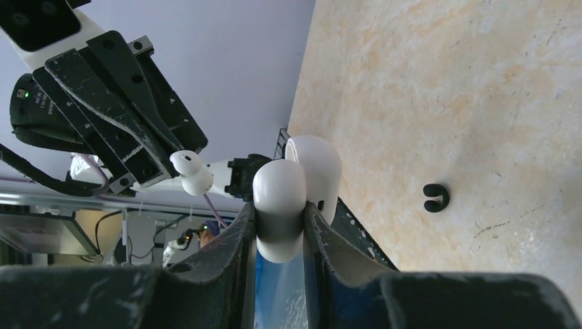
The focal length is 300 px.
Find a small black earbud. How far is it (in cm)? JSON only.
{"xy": [436, 197], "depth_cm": 27.6}
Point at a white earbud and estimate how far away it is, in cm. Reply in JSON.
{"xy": [189, 168], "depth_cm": 14.7}
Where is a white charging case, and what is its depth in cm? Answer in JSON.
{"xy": [281, 198], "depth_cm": 12.4}
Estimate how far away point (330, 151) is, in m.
0.143
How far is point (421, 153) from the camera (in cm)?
30.6
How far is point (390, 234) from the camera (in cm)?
33.7
